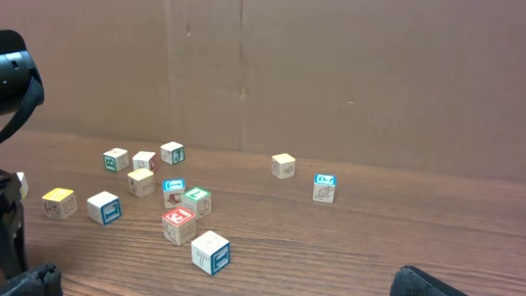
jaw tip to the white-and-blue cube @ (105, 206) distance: 378 millimetres
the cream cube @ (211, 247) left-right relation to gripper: left
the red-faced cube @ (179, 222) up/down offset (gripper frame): down 160 millimetres
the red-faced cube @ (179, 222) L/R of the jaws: left
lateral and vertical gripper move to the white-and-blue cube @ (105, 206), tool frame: left 171 millimetres, then down 164 millimetres
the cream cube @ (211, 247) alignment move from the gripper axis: left 26 millimetres, then down 159 millimetres
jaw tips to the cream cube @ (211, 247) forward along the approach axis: 209 millimetres
